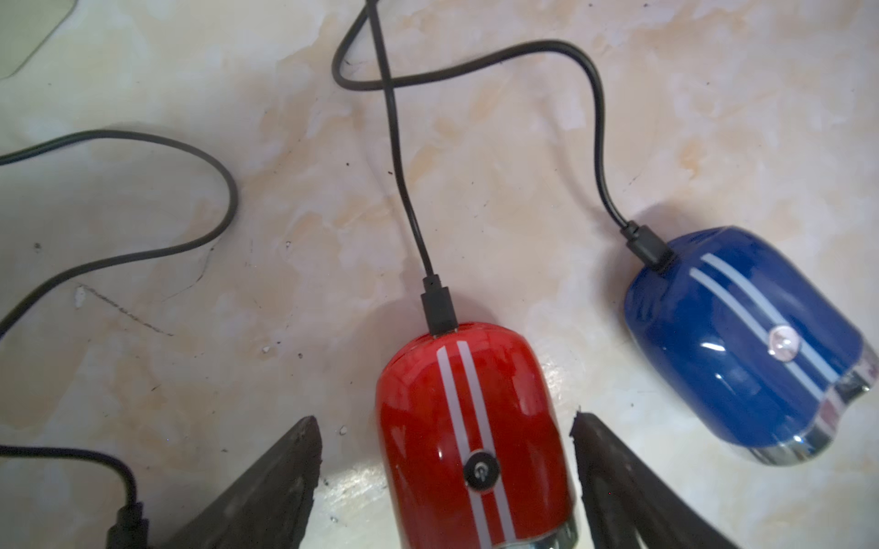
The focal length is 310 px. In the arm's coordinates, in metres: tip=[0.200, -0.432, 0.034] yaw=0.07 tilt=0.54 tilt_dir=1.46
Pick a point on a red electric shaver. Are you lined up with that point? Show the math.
Red electric shaver: at (470, 427)
Spot straight below the gripper: (441, 438)
Gap right in the picture ≈ 0.007 m
Gap up in the picture ≈ 0.010 m
Picture right, in the arm's axes = (cos(yaw), sin(yaw)) = (cos(0.07), sin(0.07)) = (0.998, 0.070)
Picture up, in the arm's axes = (-sin(yaw), cos(yaw)) = (-0.070, 0.998)
Move = gap right × picture right + gap up × picture up = 0.007 × (0.998, 0.070) + 0.010 × (-0.070, 0.998) = (0.006, 0.010) m
New position = tip + move = (0.200, -0.432) + (0.006, 0.010) = (0.206, -0.422) m
Distance to move = √(0.006² + 0.010²) = 0.012 m
Lined up (within 0.02 m)? 0.012 < 0.02, so yes
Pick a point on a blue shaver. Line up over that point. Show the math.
Blue shaver: at (742, 347)
Spot straight below the gripper: (441, 438)
Gap right in the picture ≈ 0.094 m
Gap up in the picture ≈ 0.026 m
Picture right, in the arm's axes = (cos(yaw), sin(yaw)) = (cos(0.07), sin(0.07)) = (0.998, 0.070)
Picture up, in the arm's axes = (-sin(yaw), cos(yaw)) = (-0.070, 0.998)
Move = gap right × picture right + gap up × picture up = 0.094 × (0.998, 0.070) + 0.026 × (-0.070, 0.998) = (0.092, 0.033) m
New position = tip + move = (0.200, -0.432) + (0.092, 0.033) = (0.292, -0.399) m
Distance to move = √(0.092² + 0.033²) = 0.098 m
Already lined up (within 0.02 m)? 0.098 ≥ 0.02, so no
